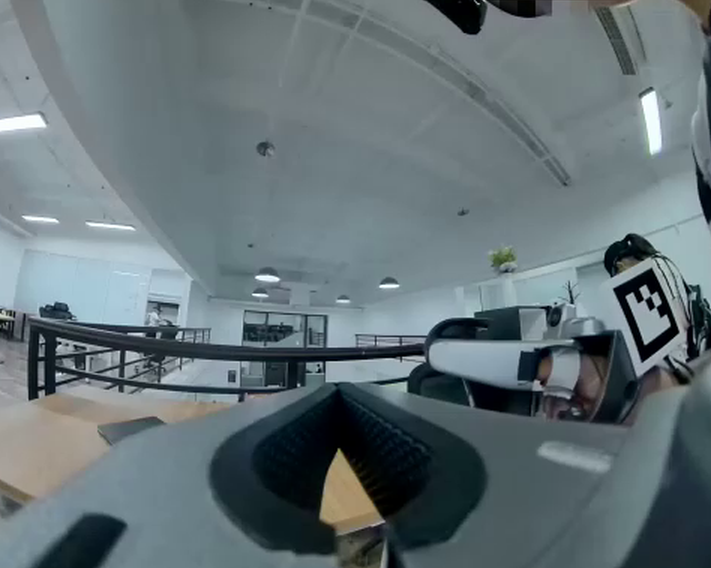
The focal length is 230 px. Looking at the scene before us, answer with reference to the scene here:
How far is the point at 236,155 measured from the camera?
8.607 feet

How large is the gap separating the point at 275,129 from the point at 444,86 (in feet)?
6.807

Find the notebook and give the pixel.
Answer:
(128,427)

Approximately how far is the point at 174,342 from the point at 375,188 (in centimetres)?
343.6

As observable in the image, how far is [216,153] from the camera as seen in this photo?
251.4 centimetres

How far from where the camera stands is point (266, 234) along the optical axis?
14.978 ft

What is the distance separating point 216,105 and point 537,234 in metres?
6.119

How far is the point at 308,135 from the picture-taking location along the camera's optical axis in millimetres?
2527

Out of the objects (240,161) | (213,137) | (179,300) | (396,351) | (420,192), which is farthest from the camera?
(179,300)

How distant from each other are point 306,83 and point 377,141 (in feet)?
3.842

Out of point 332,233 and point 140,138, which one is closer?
point 140,138

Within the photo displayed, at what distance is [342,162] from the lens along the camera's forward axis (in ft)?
9.860

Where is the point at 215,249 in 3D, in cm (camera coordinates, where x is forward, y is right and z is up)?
(477.0, -334.3, 81.6)

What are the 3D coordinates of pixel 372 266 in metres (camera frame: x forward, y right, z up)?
(6.219, 0.480, 0.496)

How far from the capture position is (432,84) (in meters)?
1.939

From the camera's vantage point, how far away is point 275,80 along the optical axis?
1777 millimetres

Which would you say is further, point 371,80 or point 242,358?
point 371,80

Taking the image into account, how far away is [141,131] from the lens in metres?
1.179

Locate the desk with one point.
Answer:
(3,442)
